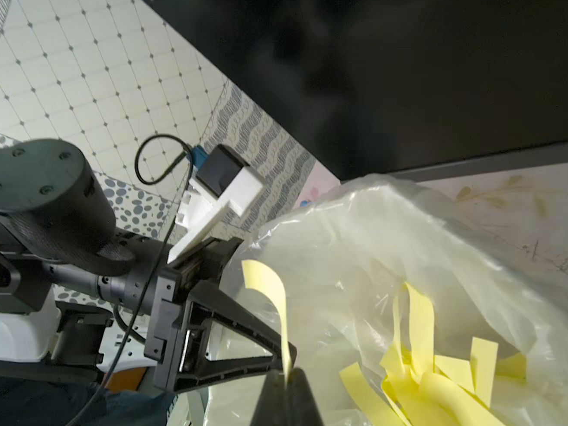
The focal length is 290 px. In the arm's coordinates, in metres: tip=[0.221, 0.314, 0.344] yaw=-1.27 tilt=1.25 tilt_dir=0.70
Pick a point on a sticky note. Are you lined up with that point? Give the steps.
Sticky note: pixel (379, 413)
Going straight down, the gripper lands at: (475, 412)
Offset right in the image ~ -0.069 m
Offset up in the image ~ 0.003 m
Image right, in the arm's axes = (cos(yaw), sin(yaw)) = (cos(-1.27), sin(-1.27)) = (0.296, -0.955)
Image up, in the arm's axes = (-sin(yaw), cos(yaw)) = (0.955, 0.296)
Move = offset right * image right + offset up * image up = -0.069 * (0.296, -0.955) + 0.003 * (0.955, 0.296) = (-0.018, 0.067) m
Goal = tip + move = (0.221, 0.314) + (-0.018, 0.067) = (0.203, 0.381) m
Length of the move = sqrt((-0.018)**2 + 0.067**2) = 0.069 m
Lined up (within 0.02 m)? 0.069 >= 0.02, so no
